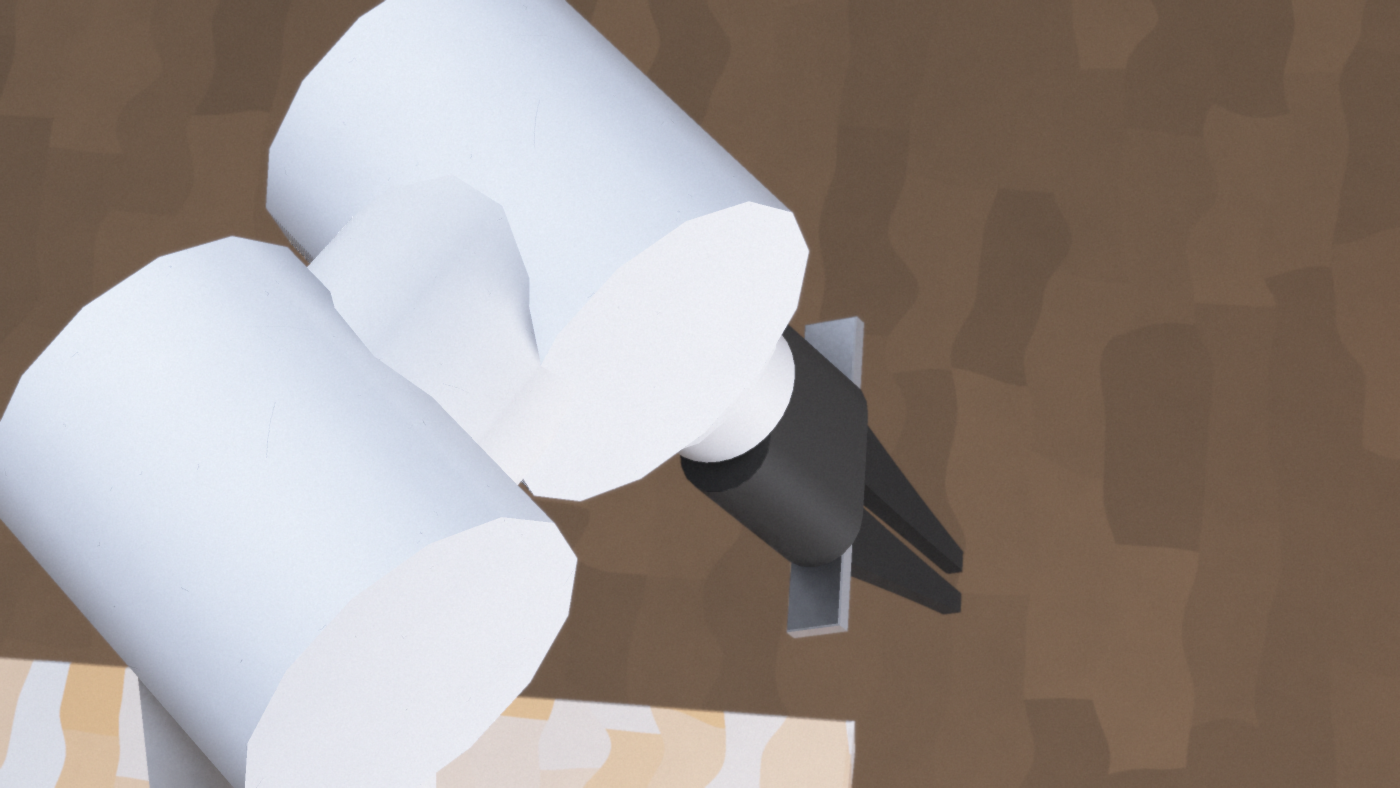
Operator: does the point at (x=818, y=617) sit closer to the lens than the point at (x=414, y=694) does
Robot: No.
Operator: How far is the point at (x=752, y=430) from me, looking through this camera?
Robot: 1.106 meters from the camera.
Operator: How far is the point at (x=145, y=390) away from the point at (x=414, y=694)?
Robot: Around 0.097 meters, point to point.
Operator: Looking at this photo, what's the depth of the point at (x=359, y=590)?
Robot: The camera is 0.886 meters from the point at (x=359, y=590).
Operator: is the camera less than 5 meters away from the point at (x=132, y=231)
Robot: Yes.
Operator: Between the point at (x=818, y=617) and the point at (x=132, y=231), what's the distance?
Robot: Best guess: 1.618 meters.
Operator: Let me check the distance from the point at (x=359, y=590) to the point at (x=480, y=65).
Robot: I get 0.180 meters.
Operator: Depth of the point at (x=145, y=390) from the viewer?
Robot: Maybe 0.920 meters.
